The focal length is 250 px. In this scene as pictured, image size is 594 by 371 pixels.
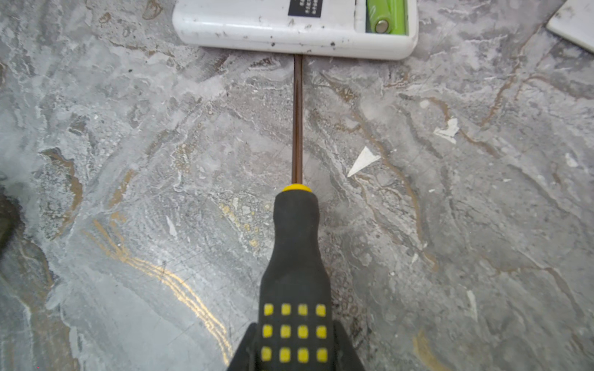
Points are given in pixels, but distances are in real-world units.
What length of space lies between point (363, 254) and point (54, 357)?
170 millimetres

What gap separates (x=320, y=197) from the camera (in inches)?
5.30

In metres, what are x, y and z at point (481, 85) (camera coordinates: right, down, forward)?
(0.102, -0.052, 0.142)

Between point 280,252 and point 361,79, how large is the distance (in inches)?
4.29

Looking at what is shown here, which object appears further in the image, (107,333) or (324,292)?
(107,333)

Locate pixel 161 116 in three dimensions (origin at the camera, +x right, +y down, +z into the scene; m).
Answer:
(-0.083, -0.039, 0.152)

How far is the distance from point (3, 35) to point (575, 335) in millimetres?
376

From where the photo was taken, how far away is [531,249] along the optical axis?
122mm

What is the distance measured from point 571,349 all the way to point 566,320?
0.037ft

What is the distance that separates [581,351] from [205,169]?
0.653 feet

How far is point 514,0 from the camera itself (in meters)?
0.151

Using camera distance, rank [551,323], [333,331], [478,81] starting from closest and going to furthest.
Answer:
[333,331]
[551,323]
[478,81]

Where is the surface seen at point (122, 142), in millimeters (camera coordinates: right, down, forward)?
(-106, -24, 150)

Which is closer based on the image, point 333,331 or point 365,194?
point 333,331

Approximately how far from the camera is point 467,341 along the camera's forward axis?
11.6cm

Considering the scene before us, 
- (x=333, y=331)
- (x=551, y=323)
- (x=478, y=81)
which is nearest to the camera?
(x=333, y=331)

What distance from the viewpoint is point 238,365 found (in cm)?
6.2

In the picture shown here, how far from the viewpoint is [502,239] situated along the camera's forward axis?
124mm

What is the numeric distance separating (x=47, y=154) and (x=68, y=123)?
0.071ft

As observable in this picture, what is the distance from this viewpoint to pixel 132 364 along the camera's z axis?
0.123 meters

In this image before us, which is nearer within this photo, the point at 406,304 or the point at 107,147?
the point at 406,304

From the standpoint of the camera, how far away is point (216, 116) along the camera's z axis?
149 mm

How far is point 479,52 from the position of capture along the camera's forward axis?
0.479 ft
